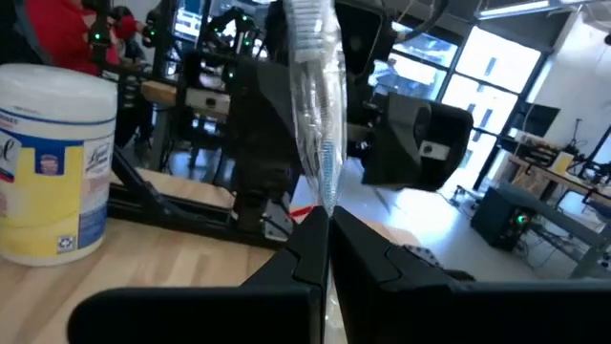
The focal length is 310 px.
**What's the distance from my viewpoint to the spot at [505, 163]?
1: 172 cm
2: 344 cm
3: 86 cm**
2

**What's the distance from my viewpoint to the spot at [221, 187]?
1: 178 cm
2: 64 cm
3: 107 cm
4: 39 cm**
2

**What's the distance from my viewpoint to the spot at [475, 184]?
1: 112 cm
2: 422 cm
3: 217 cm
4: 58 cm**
2

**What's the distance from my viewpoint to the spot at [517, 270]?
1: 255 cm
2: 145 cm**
1

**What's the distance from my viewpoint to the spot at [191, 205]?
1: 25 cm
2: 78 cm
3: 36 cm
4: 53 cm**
4

